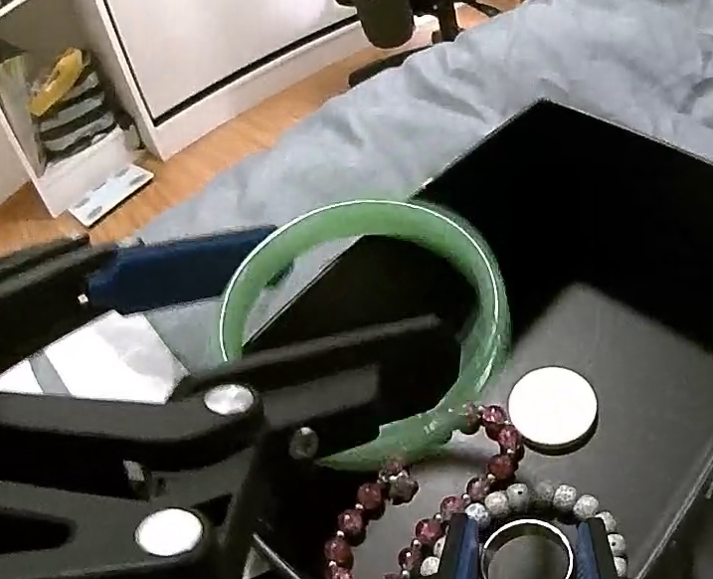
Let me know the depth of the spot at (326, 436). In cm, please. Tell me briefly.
9.3 cm.
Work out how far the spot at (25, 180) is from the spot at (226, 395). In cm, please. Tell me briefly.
Approximately 254.0 cm.
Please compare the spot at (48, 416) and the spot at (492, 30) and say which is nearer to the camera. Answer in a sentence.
The spot at (48, 416) is in front.
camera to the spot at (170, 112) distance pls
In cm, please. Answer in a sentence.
I'd estimate 192.6 cm.
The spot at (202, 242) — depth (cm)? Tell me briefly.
Around 17.0 cm.
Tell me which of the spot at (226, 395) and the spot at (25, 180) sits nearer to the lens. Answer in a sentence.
Pretty sure it's the spot at (226, 395).
